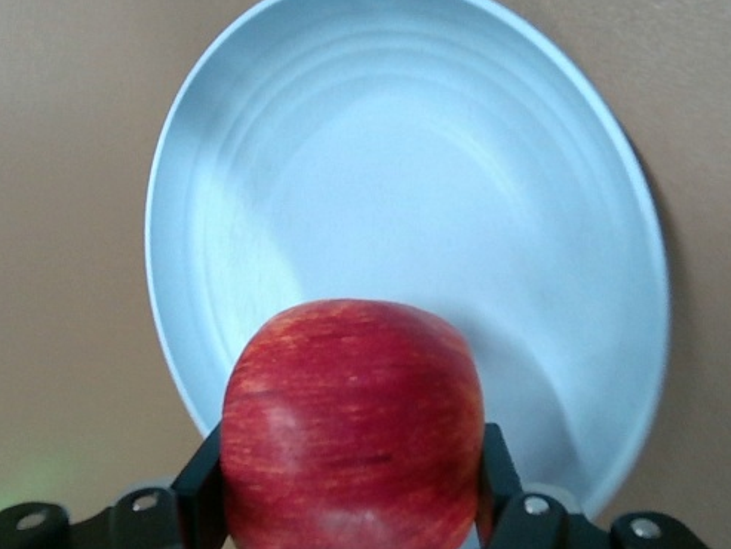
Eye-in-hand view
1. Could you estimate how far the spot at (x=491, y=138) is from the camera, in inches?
6.9 inches from the camera.
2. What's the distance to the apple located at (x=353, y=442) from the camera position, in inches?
About 4.8 inches.
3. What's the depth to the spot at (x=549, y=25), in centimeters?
It's 16.6 centimeters away.
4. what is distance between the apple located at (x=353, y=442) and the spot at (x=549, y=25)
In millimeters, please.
The distance is about 131 millimeters.
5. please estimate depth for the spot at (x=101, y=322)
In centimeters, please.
Looks like 32.1 centimeters.
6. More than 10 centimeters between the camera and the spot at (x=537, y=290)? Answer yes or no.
Yes
